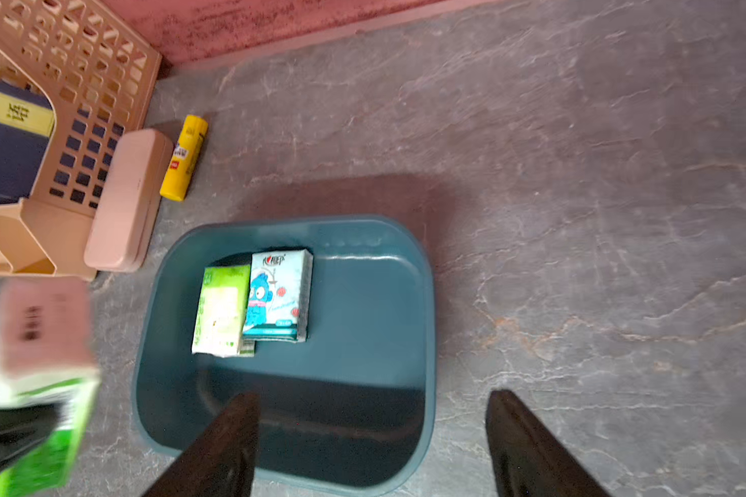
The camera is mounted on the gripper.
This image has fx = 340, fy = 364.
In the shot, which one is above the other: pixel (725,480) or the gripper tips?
the gripper tips
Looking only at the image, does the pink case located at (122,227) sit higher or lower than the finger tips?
higher
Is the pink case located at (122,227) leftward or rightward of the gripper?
left
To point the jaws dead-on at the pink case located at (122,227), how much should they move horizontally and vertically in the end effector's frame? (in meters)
0.283 meters left / 0.095 meters down
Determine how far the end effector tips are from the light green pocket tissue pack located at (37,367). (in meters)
0.124 meters
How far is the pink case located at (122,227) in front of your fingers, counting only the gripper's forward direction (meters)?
0.279 meters
